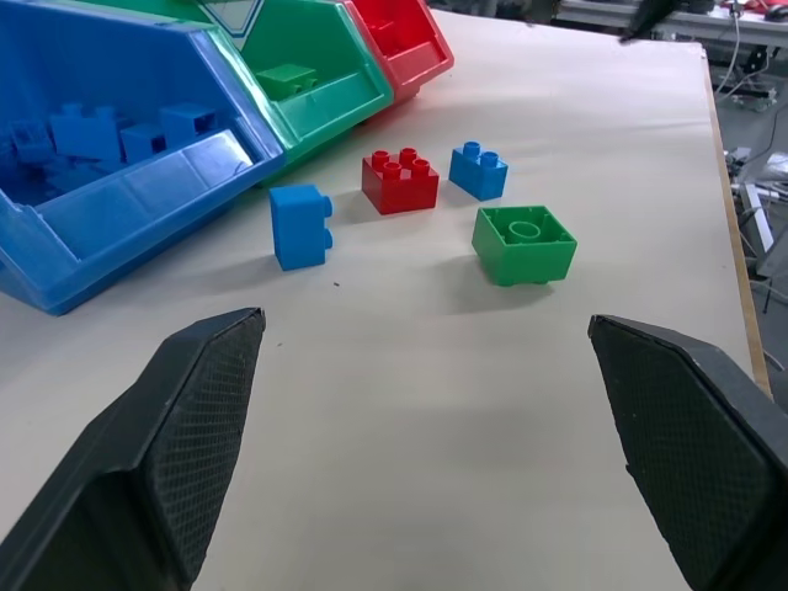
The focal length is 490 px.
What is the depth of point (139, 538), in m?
0.059
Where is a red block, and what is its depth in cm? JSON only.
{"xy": [398, 185], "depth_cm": 24.8}
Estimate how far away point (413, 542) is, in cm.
11.9
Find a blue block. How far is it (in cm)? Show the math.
Location: (299, 208)
Edge pixels: (299, 186), (306, 266)
Apparent size = sqrt((306 - 299)**2 + (266 - 186)**2) = 80 px
True size ~ 3.4 cm
Distance = focal length * true size / apparent size = 490 * 3.4 / 80 = 20.8 cm
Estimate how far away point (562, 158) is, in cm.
32.5
